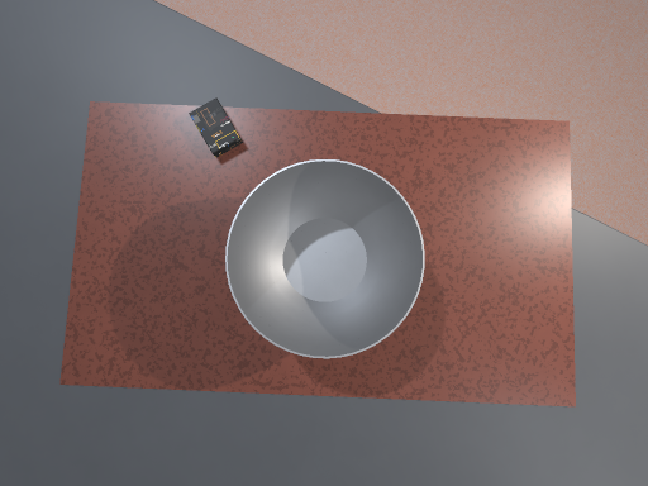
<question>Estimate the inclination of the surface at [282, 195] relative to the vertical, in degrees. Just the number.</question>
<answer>25</answer>
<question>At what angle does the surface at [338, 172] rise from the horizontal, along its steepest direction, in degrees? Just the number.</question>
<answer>78</answer>
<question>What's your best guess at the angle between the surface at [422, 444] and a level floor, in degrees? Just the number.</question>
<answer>0</answer>
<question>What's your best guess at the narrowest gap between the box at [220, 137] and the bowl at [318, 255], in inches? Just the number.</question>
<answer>3</answer>
